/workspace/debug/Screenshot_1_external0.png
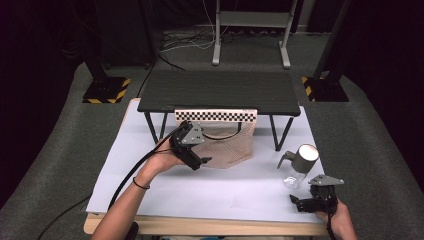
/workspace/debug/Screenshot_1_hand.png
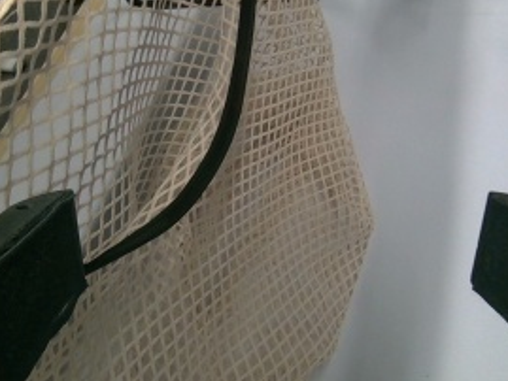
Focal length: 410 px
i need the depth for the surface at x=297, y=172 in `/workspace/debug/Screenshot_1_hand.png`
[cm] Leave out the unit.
25.4

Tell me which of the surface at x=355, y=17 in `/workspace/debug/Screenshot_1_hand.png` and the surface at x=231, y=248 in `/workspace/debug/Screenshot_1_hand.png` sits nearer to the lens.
surface at x=231, y=248 in `/workspace/debug/Screenshot_1_hand.png`

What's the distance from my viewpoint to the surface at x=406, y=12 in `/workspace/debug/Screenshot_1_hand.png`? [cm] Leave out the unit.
31.1

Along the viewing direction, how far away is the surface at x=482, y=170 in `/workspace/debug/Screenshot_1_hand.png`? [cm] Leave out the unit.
23.8

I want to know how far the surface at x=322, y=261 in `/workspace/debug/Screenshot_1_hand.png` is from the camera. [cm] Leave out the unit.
23.6

